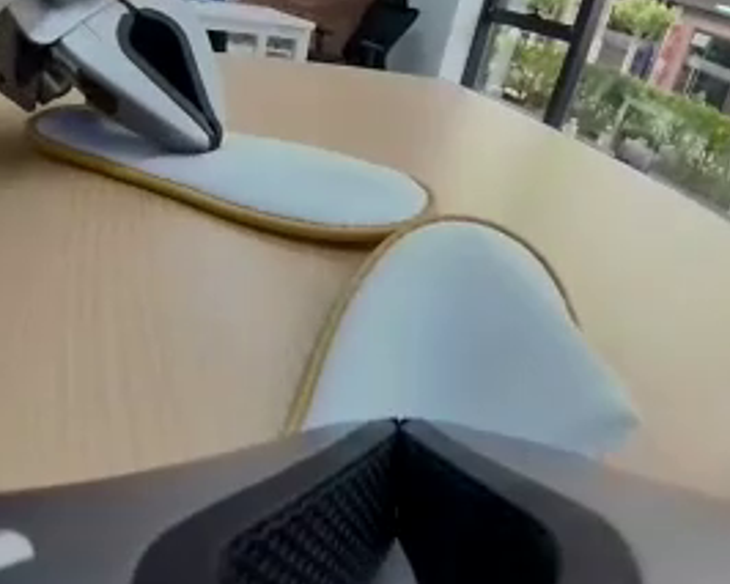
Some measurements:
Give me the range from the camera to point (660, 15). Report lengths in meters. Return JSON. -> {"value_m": 1.67}
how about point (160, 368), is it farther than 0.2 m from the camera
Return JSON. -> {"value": false}
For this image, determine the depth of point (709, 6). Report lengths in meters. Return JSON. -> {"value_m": 1.43}
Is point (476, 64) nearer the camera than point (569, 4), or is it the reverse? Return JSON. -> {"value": "point (569, 4)"}
